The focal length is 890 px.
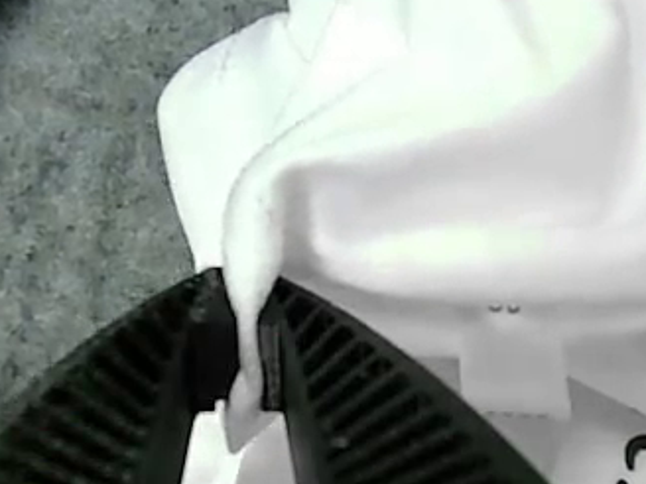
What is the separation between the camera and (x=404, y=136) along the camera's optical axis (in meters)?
0.130

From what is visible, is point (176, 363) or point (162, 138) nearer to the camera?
point (176, 363)

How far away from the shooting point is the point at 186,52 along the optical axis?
0.160m

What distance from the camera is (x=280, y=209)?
130mm

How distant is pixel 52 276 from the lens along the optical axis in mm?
160

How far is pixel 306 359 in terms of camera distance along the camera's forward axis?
0.109 meters

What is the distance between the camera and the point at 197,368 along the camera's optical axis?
11.5cm

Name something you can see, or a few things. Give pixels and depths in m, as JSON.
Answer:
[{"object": "white shirt", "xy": [540, 101], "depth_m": 0.129}]

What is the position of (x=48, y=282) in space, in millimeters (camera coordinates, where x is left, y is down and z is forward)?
(49, 7, 160)

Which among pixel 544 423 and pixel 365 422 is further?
pixel 544 423

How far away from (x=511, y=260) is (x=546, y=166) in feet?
0.049

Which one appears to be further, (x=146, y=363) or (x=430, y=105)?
(x=430, y=105)

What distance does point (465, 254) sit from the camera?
0.448 feet

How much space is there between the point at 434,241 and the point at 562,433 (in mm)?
42

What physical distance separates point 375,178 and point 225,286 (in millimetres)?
27

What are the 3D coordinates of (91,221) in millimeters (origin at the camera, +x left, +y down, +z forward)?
(42, -4, 160)

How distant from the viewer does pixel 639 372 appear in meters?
0.151

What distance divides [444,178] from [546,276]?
0.070 feet
